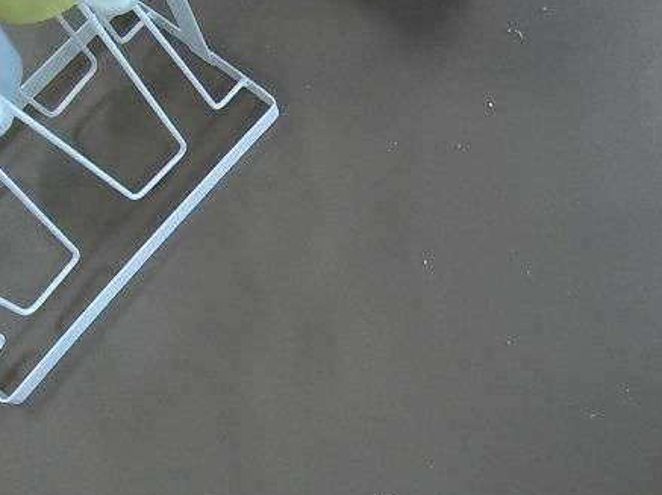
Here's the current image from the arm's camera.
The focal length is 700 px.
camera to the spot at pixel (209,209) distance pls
about 43cm
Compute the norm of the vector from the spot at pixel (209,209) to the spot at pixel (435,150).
about 14cm
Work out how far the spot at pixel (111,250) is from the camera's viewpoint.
about 42cm
